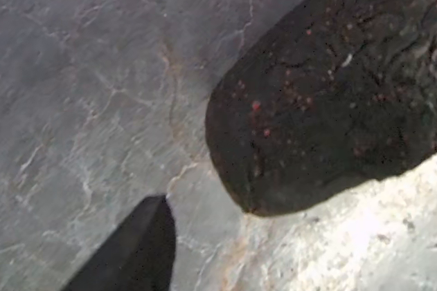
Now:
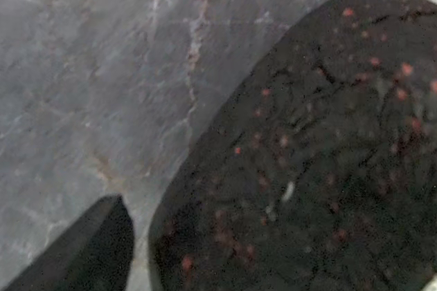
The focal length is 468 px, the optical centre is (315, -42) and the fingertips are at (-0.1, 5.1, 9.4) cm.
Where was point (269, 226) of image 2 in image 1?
[327, 84]
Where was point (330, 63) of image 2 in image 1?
out of view
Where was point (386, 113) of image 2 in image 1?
[427, 18]
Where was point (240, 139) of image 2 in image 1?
[312, 26]
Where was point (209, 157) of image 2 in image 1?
[281, 38]
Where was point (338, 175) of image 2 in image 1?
[385, 56]
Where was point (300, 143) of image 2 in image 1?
[362, 28]
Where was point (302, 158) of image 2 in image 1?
[362, 39]
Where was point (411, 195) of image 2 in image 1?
[432, 79]
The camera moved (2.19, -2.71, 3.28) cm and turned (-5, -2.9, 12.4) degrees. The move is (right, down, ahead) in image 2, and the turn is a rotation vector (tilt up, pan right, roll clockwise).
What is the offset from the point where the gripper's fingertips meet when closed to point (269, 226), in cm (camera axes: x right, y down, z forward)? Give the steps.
Match in image 1: (327, 84)
Lens distortion: small
With the camera's turn undone = (327, 84) rotated by (5, 2.9, -12.4) degrees = (372, 34)
Disparity in y = 34 - 226 = -192 px
Pixels from centre = 34 - (-42) = 76 px
Depth = (focal length · move down - pixels from centre · move ahead) / disparity = (468 · (-2.71) - 76 · 3.28) / (-192) = (-1268.28 - 249.28) / (-192) = -1517.56 / (-192) = 7.9 cm
Right of the camera ≈ -0.8 cm
Down from the camera ≈ 4.2 cm
Offset = (right, down, depth) - fingertips = (-0.8, 4.2, 7.9) - (-0.1, 5.1, 9.4) = (-0.7, -0.9, -1.5) cm
Between the fingers? maybe
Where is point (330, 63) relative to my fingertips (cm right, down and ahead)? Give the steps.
Match in image 1: out of view, so can't triangulate
Depth ≈ 8.6 cm
Right of the camera = (x - centre x) · depth / focal length = (330 - 315) · 8.6 / 468 = 0.3 cm
Down from the camera = (y - centre y) · depth / focal length = (63 - (-42)) · 8.6 / 468 = 1.9 cm
Offset = (right, down, depth) - fingertips = (0.3, 1.9, 8.6) - (-0.1, 5.1, 9.4) = (0.4, -3.2, -0.8) cm
Between the fingers? no
